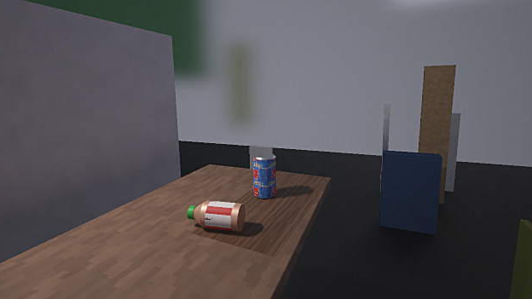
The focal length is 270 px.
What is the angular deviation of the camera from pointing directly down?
77 degrees
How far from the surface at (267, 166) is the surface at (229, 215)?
21.1 cm
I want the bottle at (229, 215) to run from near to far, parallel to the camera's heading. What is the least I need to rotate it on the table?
77 degrees
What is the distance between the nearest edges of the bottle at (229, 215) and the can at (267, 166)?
14.1 cm
